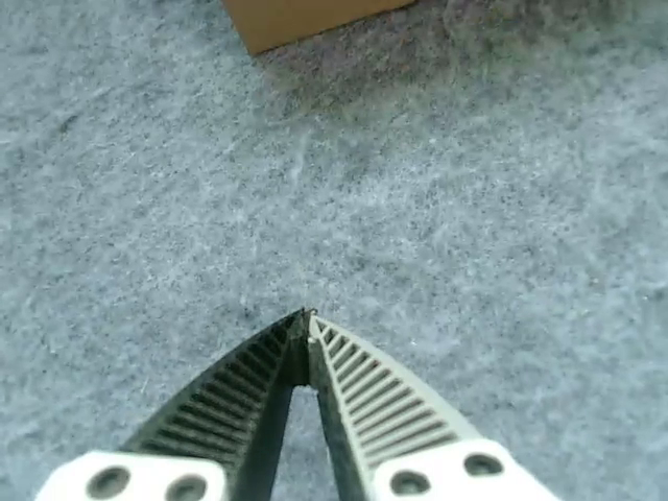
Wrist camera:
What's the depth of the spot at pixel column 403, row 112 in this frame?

~6.0 inches

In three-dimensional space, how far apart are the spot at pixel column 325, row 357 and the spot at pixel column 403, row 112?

~3.3 inches

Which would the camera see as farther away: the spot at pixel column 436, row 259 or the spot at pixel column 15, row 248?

The spot at pixel column 15, row 248

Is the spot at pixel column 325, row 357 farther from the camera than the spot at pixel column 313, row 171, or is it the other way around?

The spot at pixel column 313, row 171

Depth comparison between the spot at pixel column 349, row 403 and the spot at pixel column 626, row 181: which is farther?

The spot at pixel column 626, row 181

